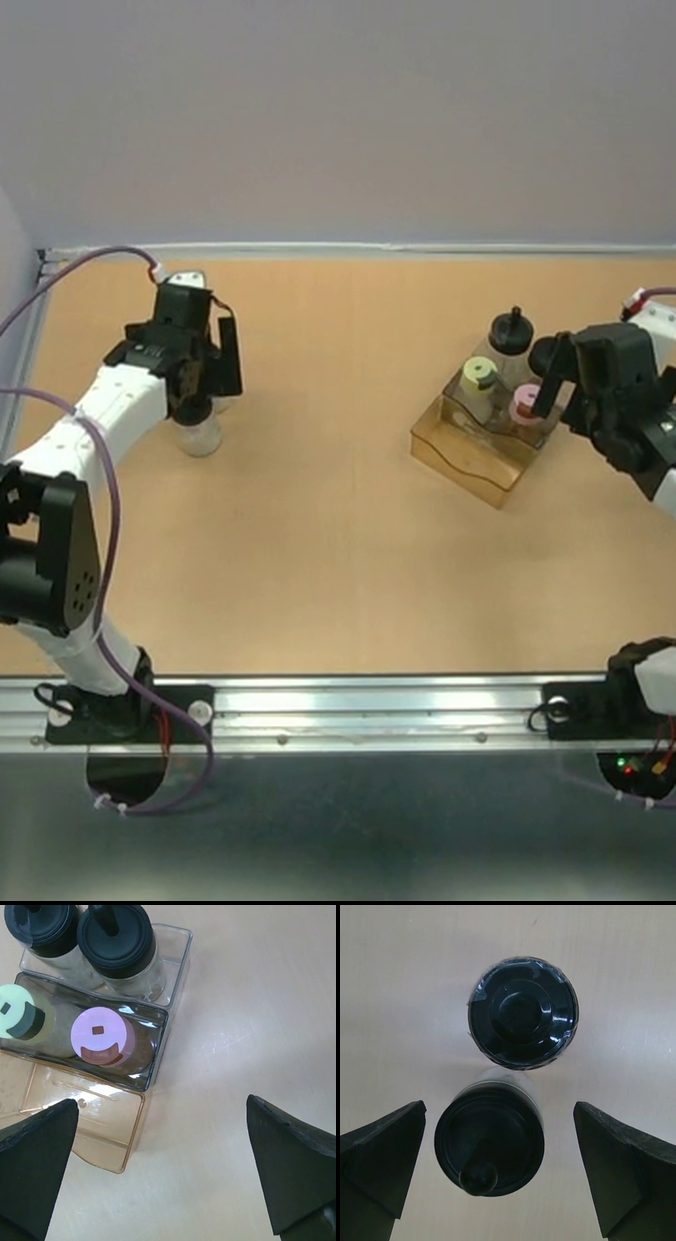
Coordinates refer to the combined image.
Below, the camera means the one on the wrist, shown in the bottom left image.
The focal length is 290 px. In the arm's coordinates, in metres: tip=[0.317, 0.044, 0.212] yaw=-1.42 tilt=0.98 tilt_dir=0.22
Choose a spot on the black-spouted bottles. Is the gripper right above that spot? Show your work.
Black-spouted bottles: pixel (115, 935)
Spot straight below the gripper: (183, 1099)
Gap right in the picture ≈ -0.046 m
Gap up in the picture ≈ 0.131 m
Picture right, in the arm's axes = (cos(yaw), sin(yaw)) = (cos(-1.42), sin(-1.42)) = (0.150, -0.989)
Picture up, in the arm's axes = (-sin(yaw), cos(yaw)) = (0.989, 0.150)
Move = gap right × picture right + gap up × picture up = -0.046 × (0.150, -0.989) + 0.131 × (0.989, 0.150) = (0.123, 0.065) m
Goal = tip + move = (0.317, 0.044) + (0.123, 0.065) = (0.440, 0.109) m
Distance to move = √(0.123² + 0.065²) = 0.139 m
Lined up (within 0.02 m)? 0.139 ≥ 0.02, so no
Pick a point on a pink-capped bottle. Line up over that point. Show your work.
Pink-capped bottle: pixel (102, 1035)
Spot straight below the gripper: (183, 1099)
Gap right in the picture ≈ -0.058 m
Gap up in the picture ≈ 0.052 m
Picture right, in the arm's axes = (cos(yaw), sin(yaw)) = (cos(-1.42), sin(-1.42)) = (0.150, -0.989)
Picture up, in the arm's axes = (-sin(yaw), cos(yaw)) = (0.989, 0.150)
Move = gap right × picture right + gap up × picture up = -0.058 × (0.150, -0.989) + 0.052 × (0.989, 0.150) = (0.043, 0.065) m
Goal = tip + move = (0.317, 0.044) + (0.043, 0.065) = (0.360, 0.109) m
Distance to move = √(0.043² + 0.065²) = 0.078 m
Lined up before the move (within 0.02 m)? 0.078 ≥ 0.02, so no
